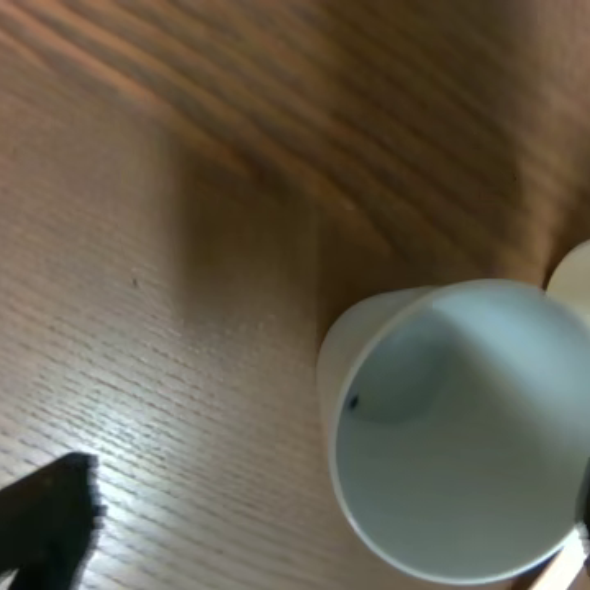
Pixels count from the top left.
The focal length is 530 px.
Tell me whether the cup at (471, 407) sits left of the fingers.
No.

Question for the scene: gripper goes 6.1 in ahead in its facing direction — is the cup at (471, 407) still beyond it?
No.

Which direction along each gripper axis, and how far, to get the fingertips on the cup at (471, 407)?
2.1 in to the right; 2.1 in down; 3.6 in forward.

